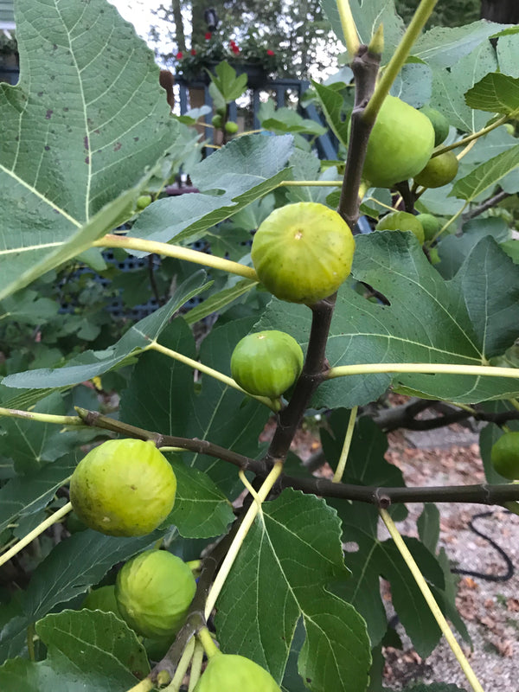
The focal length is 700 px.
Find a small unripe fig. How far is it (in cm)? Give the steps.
Pixel: (123, 488)
Endpoints: (70, 496), (176, 479)
Size in pixels = sqrt((176 - 70)^2 + (496 - 479)^2) = 107 px
True size: about 4.0 cm
Distance from the camera = focal length * true size / size in pixels = 700 * 4.0 / 107 = 26.2 cm
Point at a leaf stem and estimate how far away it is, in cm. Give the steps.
Pixel: (176, 254)
Endpoints: (95, 240), (254, 272)
Size in pixels = sqrt((254 - 95)^2 + (272 - 240)^2) = 162 px
True size: about 5.8 cm
Distance from the camera = focal length * true size / size in pixels = 700 * 5.8 / 162 = 25.1 cm
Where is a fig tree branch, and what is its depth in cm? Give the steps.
Pixel: (171, 441)
Endpoints: (78, 413), (266, 467)
Size in pixels = sqrt((266 - 78)^2 + (467 - 413)^2) = 196 px
True size: about 8.4 cm
Distance from the camera = focal length * true size / size in pixels = 700 * 8.4 / 196 = 30.0 cm
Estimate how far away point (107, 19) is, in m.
0.253
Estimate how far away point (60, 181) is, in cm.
26.3
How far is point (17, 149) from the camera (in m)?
0.260
